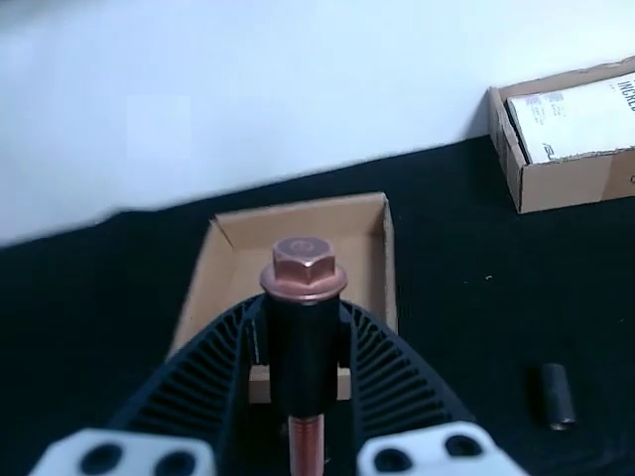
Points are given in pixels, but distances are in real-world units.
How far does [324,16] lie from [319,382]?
0.310 meters

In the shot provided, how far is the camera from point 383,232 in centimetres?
37.6

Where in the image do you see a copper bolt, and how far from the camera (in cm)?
[303,267], 10.9 cm

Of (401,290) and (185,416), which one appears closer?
(185,416)

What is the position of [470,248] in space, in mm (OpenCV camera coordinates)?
(123, 13, 350)

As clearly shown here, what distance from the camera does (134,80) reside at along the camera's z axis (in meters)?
0.394

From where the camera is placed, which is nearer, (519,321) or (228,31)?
(519,321)

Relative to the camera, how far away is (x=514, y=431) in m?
0.263

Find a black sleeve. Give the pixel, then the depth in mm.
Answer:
(303, 352), 117 mm

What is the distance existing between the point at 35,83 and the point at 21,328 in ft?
0.758

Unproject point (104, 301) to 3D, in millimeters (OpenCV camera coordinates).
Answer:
(-197, 67, 428)

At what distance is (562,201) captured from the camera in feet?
1.134

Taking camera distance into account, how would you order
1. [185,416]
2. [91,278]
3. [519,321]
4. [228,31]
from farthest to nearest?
[91,278] > [228,31] > [519,321] > [185,416]

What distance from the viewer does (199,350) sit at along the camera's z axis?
102 millimetres

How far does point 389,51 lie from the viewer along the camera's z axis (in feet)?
1.222

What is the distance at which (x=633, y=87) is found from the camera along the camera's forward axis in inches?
13.64

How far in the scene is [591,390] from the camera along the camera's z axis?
0.866 ft

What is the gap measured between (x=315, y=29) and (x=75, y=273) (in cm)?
33.7

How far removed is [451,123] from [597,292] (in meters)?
0.197
